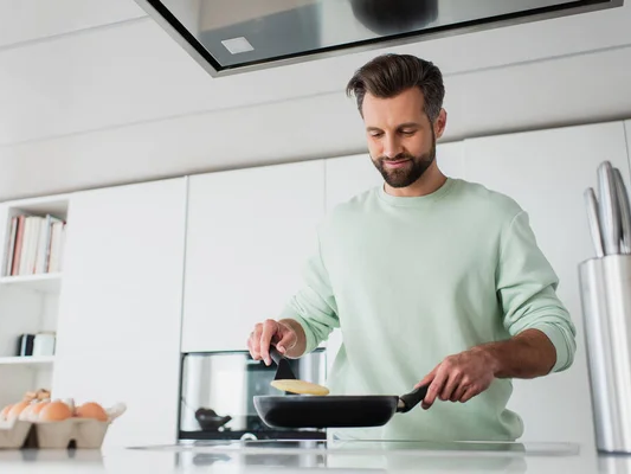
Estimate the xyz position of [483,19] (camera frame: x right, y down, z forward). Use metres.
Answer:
(0.33, -0.43, 1.31)

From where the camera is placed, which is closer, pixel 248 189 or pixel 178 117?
pixel 178 117

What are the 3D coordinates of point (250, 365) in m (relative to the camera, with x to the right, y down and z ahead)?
(-0.25, 0.49, 2.52)

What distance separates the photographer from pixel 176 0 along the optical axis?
1.15 metres

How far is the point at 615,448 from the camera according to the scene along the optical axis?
824 millimetres

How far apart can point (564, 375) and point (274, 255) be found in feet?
3.62

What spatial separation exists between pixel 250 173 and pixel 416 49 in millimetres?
1069

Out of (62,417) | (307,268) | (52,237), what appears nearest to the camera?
(62,417)

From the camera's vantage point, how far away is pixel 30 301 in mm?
3152

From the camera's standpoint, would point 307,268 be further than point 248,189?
No

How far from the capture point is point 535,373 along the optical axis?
39.1 inches

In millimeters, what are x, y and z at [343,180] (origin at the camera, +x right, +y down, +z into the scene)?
(108, -213, 2529)

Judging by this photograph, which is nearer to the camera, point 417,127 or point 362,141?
point 417,127

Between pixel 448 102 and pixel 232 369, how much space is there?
1252mm

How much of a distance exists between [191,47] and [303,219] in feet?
4.16

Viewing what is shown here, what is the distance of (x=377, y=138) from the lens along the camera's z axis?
1.32m

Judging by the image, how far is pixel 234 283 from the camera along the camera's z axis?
8.48ft

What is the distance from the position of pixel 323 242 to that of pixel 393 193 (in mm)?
180

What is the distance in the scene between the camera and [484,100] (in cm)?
215

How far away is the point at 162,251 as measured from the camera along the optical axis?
2.74 m

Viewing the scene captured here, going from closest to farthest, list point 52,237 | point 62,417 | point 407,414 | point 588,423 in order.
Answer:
point 62,417 → point 407,414 → point 588,423 → point 52,237

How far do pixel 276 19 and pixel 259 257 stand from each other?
4.69 feet

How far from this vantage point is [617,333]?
32.9 inches
